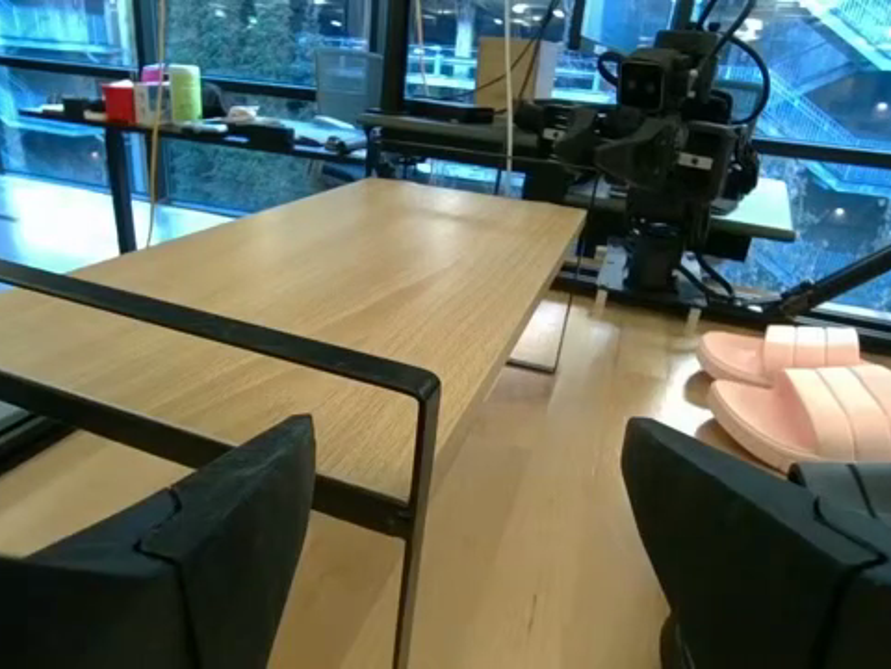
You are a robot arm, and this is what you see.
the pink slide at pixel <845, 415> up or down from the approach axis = down
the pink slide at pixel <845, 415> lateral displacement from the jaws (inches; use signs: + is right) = +10.9
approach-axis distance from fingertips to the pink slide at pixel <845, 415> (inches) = 10.4
